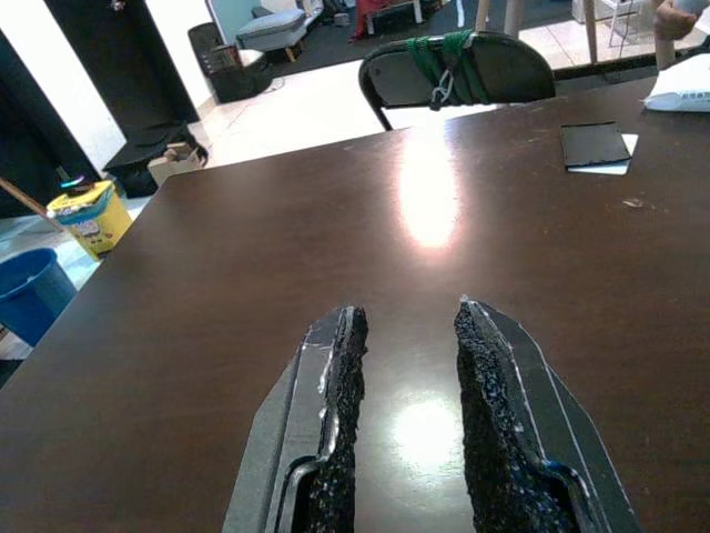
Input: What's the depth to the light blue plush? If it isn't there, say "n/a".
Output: n/a
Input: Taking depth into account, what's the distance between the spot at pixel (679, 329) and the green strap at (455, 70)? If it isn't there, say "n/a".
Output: They're about 668 mm apart.
